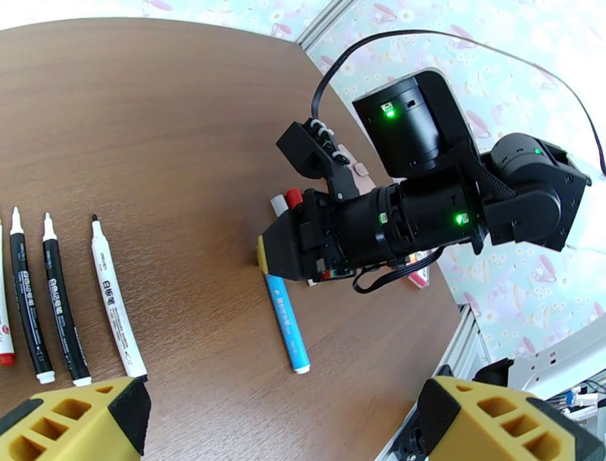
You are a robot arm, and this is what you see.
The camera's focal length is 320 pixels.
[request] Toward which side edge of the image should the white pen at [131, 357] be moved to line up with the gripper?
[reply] right
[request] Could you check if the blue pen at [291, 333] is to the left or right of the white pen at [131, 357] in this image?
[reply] right
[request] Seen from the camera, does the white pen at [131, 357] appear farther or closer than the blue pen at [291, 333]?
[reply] closer
